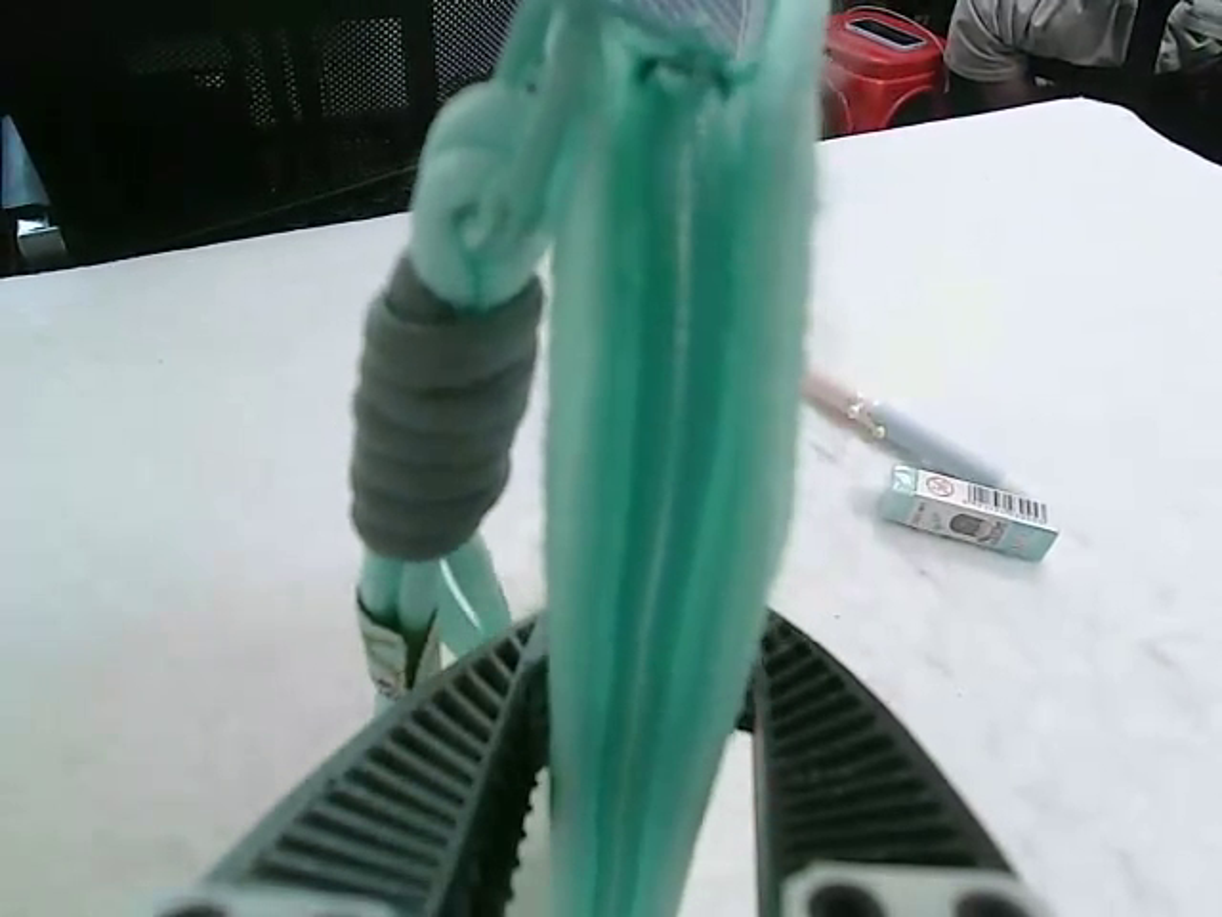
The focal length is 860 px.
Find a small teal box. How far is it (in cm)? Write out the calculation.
Position in the image: (969, 512)
Endpoints: (962, 541), (978, 484)
Apparent span = √((978 − 962)² + (541 − 484)²) = 59 px
Actual span ≈ 2.2 cm
Depth = focal length × actual span ÷ apparent span = 860 × 2.2 ÷ 59 = 32.1 cm
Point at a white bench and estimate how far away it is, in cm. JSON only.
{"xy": [193, 480], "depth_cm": 31.6}
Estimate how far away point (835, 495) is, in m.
0.33
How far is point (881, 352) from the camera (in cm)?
39.8
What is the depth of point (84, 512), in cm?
30.6
